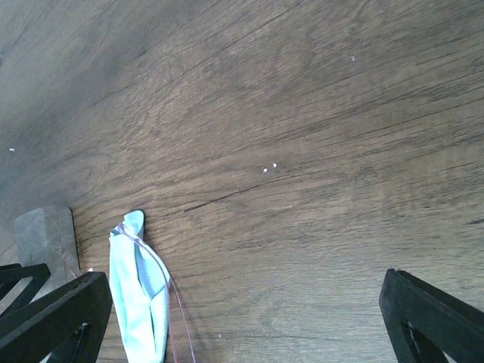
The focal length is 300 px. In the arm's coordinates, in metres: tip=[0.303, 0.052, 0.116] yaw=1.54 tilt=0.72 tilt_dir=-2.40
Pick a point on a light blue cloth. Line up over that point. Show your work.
Light blue cloth: pixel (137, 281)
Where the gripper would land: (332, 244)
Gap right in the picture ≈ -0.176 m
Gap up in the picture ≈ -0.049 m
Picture right, in the arm's axes = (cos(yaw), sin(yaw)) = (cos(1.54), sin(1.54)) = (0.031, 1.000)
Picture up, in the arm's axes = (-sin(yaw), cos(yaw)) = (-1.000, 0.031)
Move = gap right * picture right + gap up * picture up = -0.176 * (0.031, 1.000) + (-0.049) * (-1.000, 0.031) = (0.044, -0.178) m
Goal = tip + move = (0.303, 0.052) + (0.044, -0.178) = (0.347, -0.126) m
Length of the move = sqrt(0.044^2 + (-0.178)^2) = 0.183 m
Already lined up (within 0.02 m)? 0.183 >= 0.02, so no
